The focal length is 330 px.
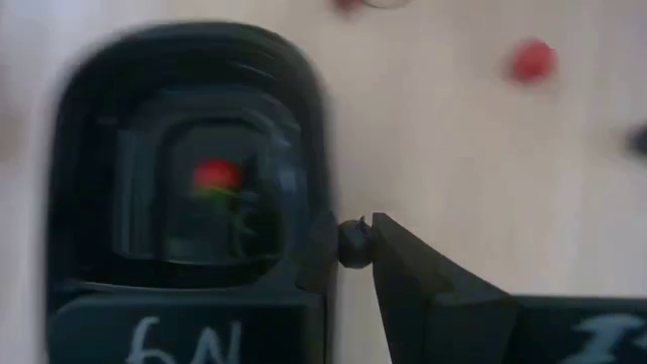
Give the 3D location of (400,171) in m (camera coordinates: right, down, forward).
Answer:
(0.051, -0.007, 0.218)

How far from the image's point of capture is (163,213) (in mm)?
213

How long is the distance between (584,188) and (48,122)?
36.4cm

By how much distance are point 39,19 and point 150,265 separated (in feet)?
0.61

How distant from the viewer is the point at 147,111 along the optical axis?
0.689 ft

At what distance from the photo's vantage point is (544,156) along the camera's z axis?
21.6 centimetres

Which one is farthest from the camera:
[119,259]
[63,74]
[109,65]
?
[63,74]

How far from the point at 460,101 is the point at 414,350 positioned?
0.619 feet

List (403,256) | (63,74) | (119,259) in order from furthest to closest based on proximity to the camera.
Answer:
(63,74), (119,259), (403,256)

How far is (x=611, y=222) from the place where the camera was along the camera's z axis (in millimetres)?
214

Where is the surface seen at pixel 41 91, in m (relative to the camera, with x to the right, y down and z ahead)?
(-0.194, -0.062, 0.223)

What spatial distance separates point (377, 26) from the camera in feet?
0.73

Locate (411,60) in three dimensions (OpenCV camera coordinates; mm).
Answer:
(59, -82, 220)

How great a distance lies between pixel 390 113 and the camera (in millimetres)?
219

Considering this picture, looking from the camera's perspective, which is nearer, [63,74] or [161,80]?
[161,80]

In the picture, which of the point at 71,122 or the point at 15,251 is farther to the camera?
the point at 15,251

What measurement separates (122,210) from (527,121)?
0.890 feet

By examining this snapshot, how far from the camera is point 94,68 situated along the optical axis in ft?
0.58

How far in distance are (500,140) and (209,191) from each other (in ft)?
0.63

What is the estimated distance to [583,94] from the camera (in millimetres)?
218

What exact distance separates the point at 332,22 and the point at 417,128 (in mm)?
92

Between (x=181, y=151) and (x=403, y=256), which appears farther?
(x=181, y=151)

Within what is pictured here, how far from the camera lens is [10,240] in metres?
0.22
